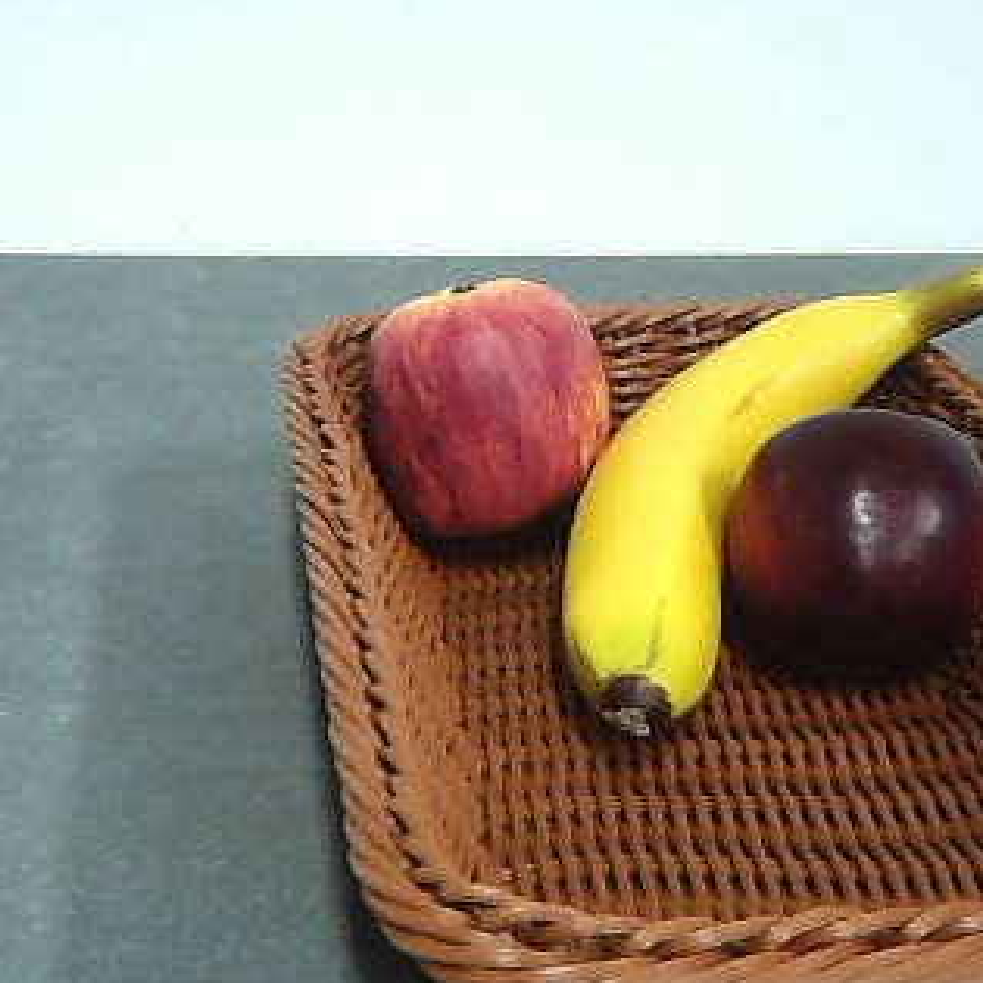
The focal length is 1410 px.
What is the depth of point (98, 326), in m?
0.62
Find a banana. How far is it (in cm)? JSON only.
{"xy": [641, 581], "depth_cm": 33.8}
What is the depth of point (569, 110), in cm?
68.7
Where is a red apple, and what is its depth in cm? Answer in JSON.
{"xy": [488, 391], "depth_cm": 38.1}
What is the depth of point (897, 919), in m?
0.22
